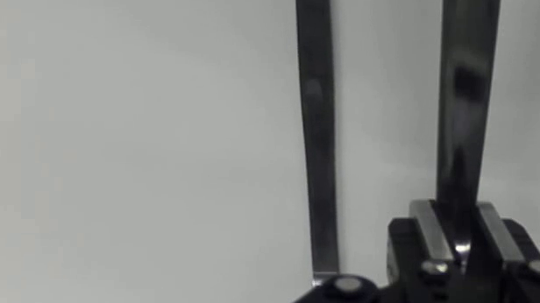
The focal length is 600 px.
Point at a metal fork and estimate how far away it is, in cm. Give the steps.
Position in the image: (470, 31)
Endpoints: (440, 56), (494, 59)
Apparent size = √((494 - 440)² + (59 - 56)²) = 54 px
Physical size ≈ 1.4 cm
Depth = focal length × physical size / apparent size = 600 × 1.4 / 54 = 15.6 cm
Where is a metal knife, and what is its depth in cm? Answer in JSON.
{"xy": [318, 101], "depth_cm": 20.0}
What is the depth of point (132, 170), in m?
0.214
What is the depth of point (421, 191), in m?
0.198
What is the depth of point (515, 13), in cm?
18.9
